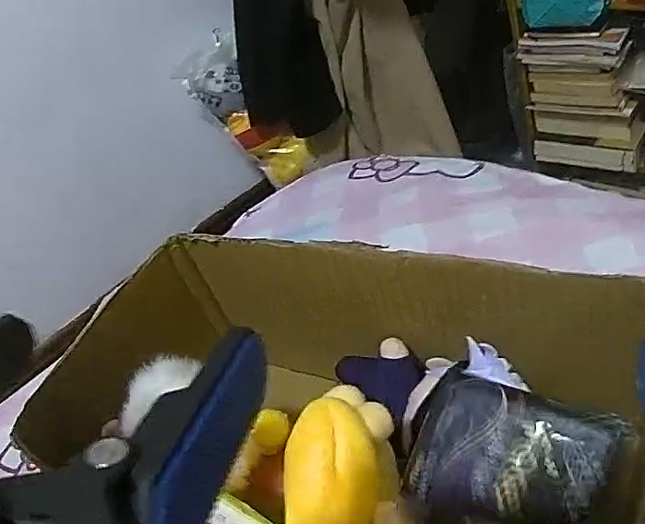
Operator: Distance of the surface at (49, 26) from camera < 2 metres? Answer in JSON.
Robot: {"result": true}
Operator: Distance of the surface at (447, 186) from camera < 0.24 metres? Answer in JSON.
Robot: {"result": false}
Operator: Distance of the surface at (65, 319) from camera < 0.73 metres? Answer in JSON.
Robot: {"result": false}
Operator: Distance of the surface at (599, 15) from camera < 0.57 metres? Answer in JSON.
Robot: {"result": false}
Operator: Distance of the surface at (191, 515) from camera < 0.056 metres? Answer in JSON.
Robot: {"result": false}
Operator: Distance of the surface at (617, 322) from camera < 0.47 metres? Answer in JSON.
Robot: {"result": true}
